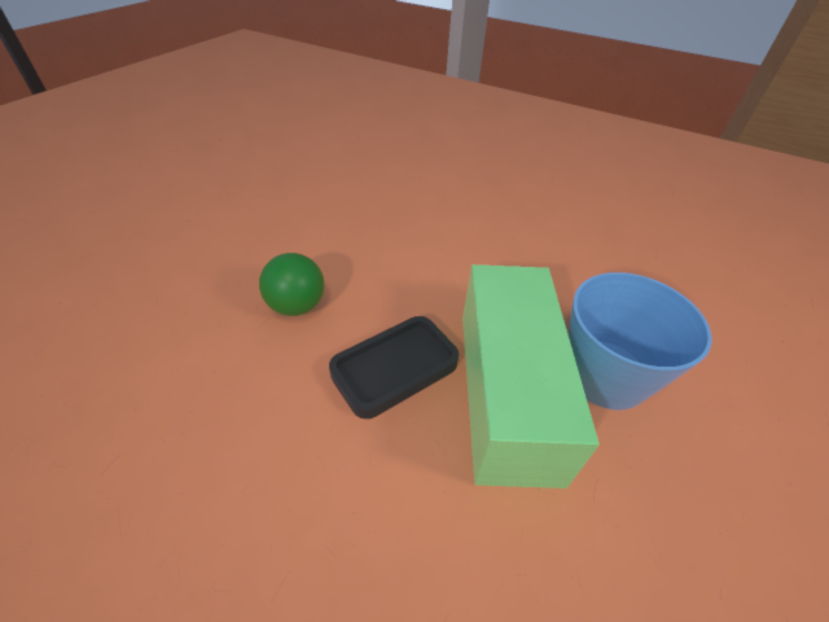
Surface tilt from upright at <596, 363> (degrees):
10
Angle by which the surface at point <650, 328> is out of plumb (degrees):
11
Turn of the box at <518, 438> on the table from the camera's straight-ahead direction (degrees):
1
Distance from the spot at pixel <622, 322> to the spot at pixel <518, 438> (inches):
7.1
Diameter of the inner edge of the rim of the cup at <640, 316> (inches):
3.6
